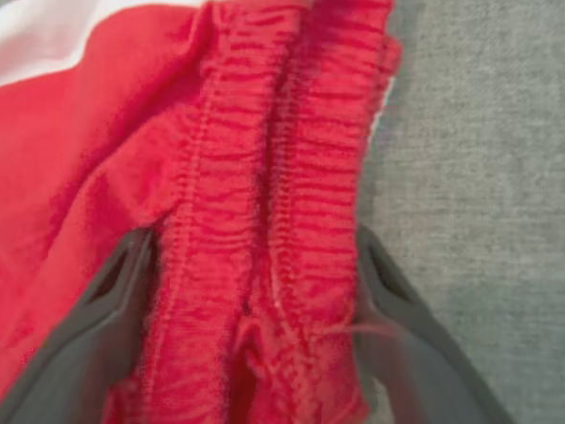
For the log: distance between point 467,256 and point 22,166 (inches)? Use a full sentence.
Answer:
The actual distance between point 467,256 and point 22,166 is close to 4.6 inches.
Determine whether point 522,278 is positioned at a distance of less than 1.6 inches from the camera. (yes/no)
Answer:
no
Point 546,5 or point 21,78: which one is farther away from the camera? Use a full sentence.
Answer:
Between point 546,5 and point 21,78, the more distant from the lens is point 21,78.
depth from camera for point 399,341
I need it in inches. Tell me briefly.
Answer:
The camera's distance to point 399,341 comes out to 3.1 inches.
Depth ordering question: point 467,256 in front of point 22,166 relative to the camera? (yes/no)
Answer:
yes
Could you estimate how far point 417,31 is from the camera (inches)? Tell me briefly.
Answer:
The distance from the camera to point 417,31 is 4.1 inches.
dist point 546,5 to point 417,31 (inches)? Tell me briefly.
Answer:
The straight-line distance between point 546,5 and point 417,31 is 1.0 inches.
